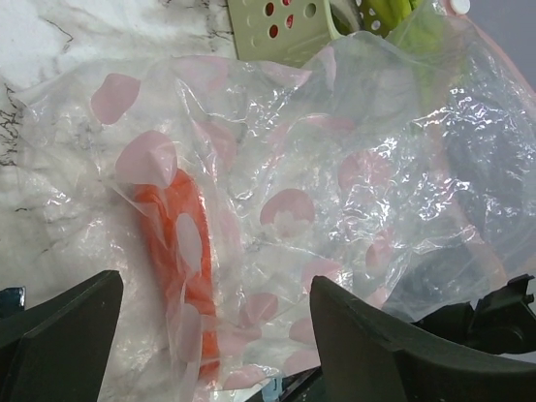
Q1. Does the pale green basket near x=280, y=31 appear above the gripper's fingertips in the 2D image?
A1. yes

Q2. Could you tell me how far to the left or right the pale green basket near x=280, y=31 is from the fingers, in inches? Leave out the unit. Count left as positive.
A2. -1.7

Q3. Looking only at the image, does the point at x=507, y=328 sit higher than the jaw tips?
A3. no

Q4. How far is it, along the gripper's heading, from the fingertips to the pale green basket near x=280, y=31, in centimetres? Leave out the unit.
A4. 19.4

